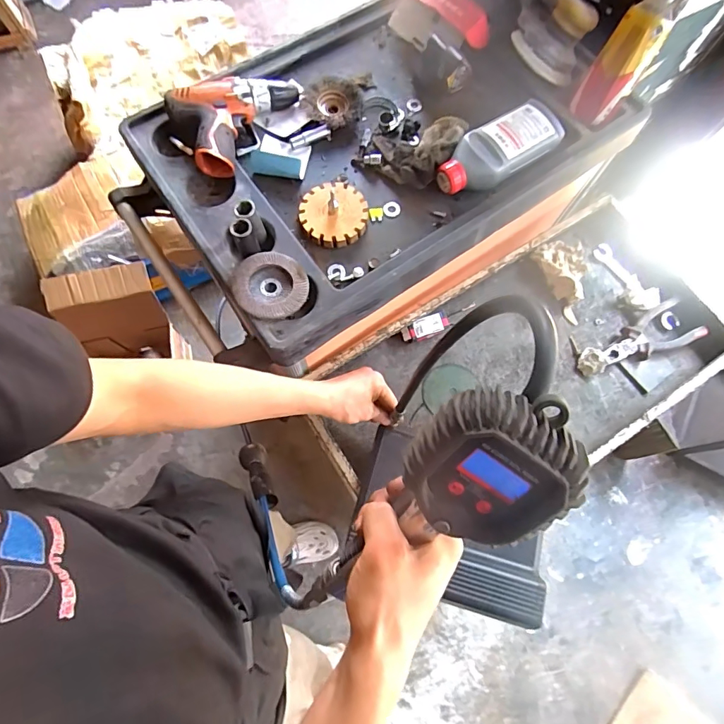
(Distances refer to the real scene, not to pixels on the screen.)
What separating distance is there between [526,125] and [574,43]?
137mm

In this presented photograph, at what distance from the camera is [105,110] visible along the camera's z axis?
4.234 feet

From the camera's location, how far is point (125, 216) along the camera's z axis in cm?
64.6

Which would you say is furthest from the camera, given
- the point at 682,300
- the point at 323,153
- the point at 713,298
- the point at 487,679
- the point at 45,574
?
the point at 713,298

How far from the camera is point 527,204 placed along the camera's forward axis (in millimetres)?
614

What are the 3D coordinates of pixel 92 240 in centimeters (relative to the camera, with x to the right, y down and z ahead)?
(-72.8, -32.8, 120.2)

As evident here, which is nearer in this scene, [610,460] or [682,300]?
[682,300]

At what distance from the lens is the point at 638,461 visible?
1.245 metres

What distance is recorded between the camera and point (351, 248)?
582 mm

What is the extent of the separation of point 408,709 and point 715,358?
1.062 meters

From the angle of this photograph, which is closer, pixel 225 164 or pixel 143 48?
pixel 225 164

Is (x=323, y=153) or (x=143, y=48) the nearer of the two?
(x=323, y=153)

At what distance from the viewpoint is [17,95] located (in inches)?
62.73

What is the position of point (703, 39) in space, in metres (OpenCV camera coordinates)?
(0.474, -0.448, 0.620)

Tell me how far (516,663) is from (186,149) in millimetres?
1338

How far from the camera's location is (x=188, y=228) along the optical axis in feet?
1.819

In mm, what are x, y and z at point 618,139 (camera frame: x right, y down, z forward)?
(353, -307, 614)

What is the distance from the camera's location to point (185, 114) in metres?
0.581

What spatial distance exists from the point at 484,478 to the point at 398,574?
0.083m

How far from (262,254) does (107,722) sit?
1.496ft

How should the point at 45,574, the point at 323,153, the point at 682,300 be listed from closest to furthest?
the point at 45,574
the point at 323,153
the point at 682,300

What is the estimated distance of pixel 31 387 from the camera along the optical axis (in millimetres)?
278

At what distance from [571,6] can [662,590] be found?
1307 millimetres
